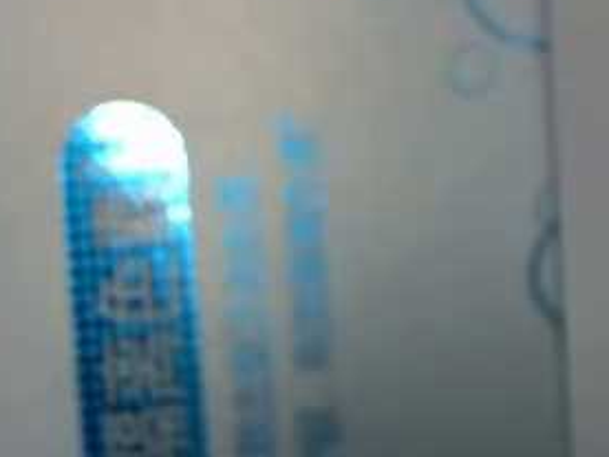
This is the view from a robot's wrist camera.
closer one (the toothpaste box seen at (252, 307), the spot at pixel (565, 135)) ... The toothpaste box seen at (252, 307)
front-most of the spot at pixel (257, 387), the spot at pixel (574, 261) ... The spot at pixel (257, 387)
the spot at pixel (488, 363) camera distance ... 84 millimeters
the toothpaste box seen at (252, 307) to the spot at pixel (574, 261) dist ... 168 millimeters
